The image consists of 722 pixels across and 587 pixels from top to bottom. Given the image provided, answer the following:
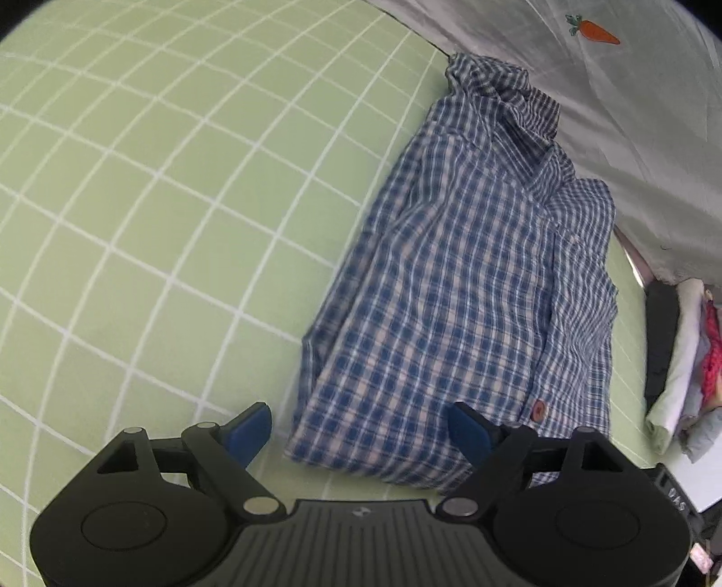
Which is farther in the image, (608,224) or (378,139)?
(608,224)

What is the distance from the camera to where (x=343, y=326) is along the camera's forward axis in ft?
0.52

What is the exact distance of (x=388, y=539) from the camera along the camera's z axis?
0.165 ft

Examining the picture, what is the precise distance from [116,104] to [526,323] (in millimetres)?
301

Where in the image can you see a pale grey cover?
(640, 113)

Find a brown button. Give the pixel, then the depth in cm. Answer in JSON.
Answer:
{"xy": [537, 409], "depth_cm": 19.7}

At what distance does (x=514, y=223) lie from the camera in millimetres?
212

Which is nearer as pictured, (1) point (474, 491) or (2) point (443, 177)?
(1) point (474, 491)

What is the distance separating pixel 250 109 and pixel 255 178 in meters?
0.06

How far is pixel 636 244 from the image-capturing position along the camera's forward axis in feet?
1.55

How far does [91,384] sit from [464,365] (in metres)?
0.20

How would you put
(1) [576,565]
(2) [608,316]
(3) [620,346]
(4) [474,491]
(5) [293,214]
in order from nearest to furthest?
(1) [576,565], (4) [474,491], (5) [293,214], (2) [608,316], (3) [620,346]

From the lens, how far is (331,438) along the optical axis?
0.15 metres

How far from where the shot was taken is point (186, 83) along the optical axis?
15.7 centimetres

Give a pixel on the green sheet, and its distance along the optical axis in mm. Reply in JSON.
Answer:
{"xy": [149, 203], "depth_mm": 143}

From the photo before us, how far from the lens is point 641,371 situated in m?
0.47

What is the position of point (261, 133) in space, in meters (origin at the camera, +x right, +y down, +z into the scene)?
(-0.059, -0.116, 0.179)

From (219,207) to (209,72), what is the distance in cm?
11.2

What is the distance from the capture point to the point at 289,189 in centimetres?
18.3

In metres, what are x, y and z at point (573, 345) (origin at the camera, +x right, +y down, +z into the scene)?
(0.169, 0.018, 0.224)
